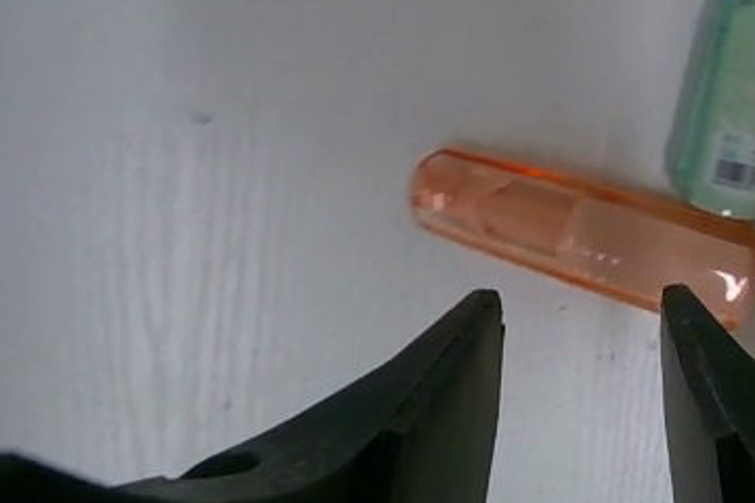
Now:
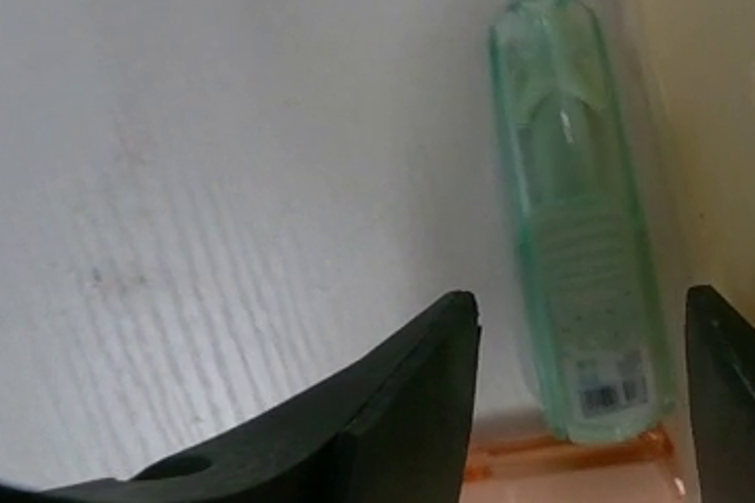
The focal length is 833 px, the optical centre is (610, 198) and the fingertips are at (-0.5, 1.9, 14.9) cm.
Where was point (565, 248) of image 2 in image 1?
[752, 42]
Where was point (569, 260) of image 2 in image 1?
[751, 53]
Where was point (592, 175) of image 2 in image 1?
out of view
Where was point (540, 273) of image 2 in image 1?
[725, 54]
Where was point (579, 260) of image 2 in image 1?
out of view
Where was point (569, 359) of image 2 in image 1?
[720, 130]
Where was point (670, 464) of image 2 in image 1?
out of view
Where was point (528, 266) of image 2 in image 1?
[719, 45]
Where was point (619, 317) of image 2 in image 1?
out of view
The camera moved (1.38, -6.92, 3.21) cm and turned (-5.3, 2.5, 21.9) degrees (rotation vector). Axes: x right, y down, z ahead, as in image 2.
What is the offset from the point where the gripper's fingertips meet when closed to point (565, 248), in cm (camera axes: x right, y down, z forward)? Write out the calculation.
Match in image 1: (752, 42)
Lens distortion: small
Without the rotation = (752, 42) rotated by (5.3, -2.5, -21.9) degrees = (634, -73)
Shift in y = -73 - 248 = -321 px
Pixels from centre = -73 - 198 = -271 px
Depth = (focal length × move down - pixels from centre × move ahead) / shift = (833 × (-6.92) - (-271) × 3.21) / (-321) = (-5764.36 - (-869.91)) / (-321) = -4894.45 / (-321) = 15.2 cm
Right of the camera = (x - centre x) × depth / focal length = (565 - 610) × 15.2 / 833 = -0.8 cm
Down from the camera = (y - centre y) × depth / focal length = (248 - 198) × 15.2 / 833 = 0.9 cm
From the fingertips = (right, down, depth) - fingertips = (-0.8, 0.9, 15.2) - (-0.5, 1.9, 14.9) = (-0.3, -1.0, 0.3) cm
Between the fingers? maybe
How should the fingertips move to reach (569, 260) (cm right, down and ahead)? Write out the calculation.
Match in image 1: (751, 53)
Lens distortion: small
Without the rotation = (751, 53) rotated by (5.3, -2.5, -21.9) degrees = (638, -62)
Shift in y = -62 - 260 = -322 px
Pixels from centre = -62 - 198 = -260 px
Depth = (focal length × move down - pixels from centre × move ahead) / shift = (833 × (-6.92) - (-260) × 3.21) / (-322) = (-5764.36 - (-834.6)) / (-322) = -4929.76 / (-322) = 15.3 cm
Right of the camera = (x - centre x) × depth / focal length = (569 - 610) × 15.3 / 833 = -0.8 cm
Down from the camera = (y - centre y) × depth / focal length = (260 - 198) × 15.3 / 833 = 1.1 cm
From the fingertips = (right, down, depth) - fingertips = (-0.8, 1.1, 15.3) - (-0.5, 1.9, 14.9) = (-0.3, -0.8, 0.4) cm
Between the fingers? maybe
